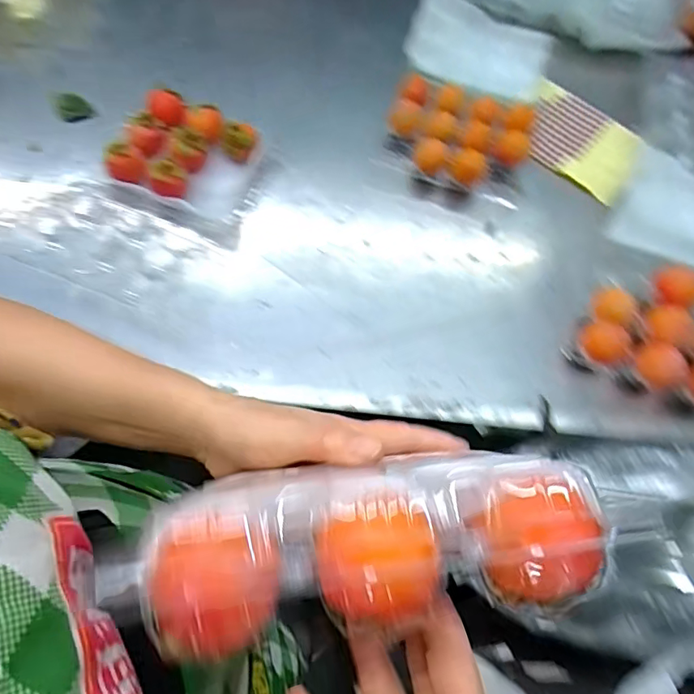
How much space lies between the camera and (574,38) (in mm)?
725

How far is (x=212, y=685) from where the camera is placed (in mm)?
295

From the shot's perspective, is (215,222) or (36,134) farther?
(36,134)

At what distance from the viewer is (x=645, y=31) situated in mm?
723

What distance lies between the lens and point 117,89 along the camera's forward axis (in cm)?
68.1

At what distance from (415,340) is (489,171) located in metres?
0.250

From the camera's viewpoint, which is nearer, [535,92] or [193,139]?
[193,139]

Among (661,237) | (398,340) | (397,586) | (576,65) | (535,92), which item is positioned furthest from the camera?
(576,65)

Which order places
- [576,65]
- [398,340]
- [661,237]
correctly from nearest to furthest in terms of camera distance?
[398,340] → [661,237] → [576,65]

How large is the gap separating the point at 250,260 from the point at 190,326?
0.356ft

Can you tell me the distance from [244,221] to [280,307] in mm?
131

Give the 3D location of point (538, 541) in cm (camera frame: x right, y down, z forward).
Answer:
(6.3, 6.4, 16.2)

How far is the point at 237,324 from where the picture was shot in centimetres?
55.5

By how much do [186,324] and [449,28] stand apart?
1.885 ft

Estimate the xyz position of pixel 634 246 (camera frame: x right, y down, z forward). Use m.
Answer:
(0.366, -0.128, 0.626)

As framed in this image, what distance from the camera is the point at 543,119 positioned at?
26.26 inches

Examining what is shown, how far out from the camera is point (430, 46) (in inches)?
28.19

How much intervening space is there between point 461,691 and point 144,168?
60.1cm

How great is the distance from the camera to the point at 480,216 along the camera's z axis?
62.0cm

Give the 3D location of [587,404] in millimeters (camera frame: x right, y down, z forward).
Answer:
(261, 62, 532)

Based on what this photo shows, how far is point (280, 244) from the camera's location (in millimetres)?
597

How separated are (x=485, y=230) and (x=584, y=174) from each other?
174 mm

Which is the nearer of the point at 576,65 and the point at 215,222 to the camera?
the point at 215,222
